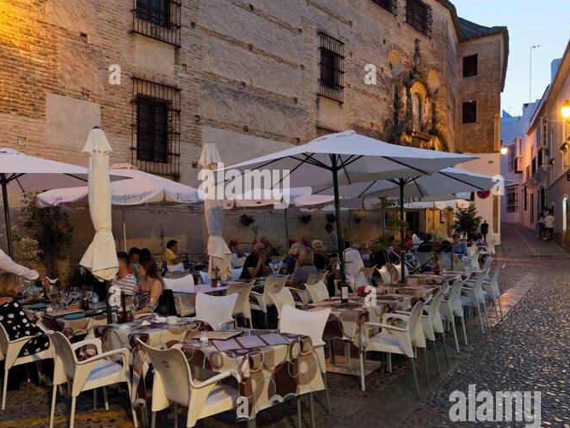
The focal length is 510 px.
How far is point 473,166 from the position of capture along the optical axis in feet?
102

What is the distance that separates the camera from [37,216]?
31.5ft

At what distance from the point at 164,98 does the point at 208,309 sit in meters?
8.11

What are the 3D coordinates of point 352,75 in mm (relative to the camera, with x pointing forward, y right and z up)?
(19782, 2478, 5243)

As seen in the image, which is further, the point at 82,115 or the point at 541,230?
the point at 541,230

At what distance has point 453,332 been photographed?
719 cm

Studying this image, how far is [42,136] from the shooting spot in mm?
9785

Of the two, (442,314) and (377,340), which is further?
(442,314)

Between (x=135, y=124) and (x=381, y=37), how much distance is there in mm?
13552

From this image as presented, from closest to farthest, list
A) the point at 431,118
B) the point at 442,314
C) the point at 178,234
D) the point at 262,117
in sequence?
the point at 442,314, the point at 178,234, the point at 262,117, the point at 431,118

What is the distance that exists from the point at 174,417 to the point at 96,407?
89 cm

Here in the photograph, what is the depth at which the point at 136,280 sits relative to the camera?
5.60 metres

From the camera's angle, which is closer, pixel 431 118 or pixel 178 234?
pixel 178 234

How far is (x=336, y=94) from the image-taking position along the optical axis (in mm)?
18699

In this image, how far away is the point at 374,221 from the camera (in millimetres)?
21312

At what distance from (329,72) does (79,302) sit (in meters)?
14.9

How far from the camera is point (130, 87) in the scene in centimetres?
1159

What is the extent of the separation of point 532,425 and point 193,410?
283cm

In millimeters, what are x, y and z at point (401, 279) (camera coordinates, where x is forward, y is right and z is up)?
(8158, 1798, -1026)

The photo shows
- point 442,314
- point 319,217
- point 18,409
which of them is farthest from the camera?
point 319,217

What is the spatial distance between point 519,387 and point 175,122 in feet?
32.2

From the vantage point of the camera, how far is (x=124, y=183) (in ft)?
27.7

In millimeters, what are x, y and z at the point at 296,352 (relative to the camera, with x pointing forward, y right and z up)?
(3907, 79, -1062)
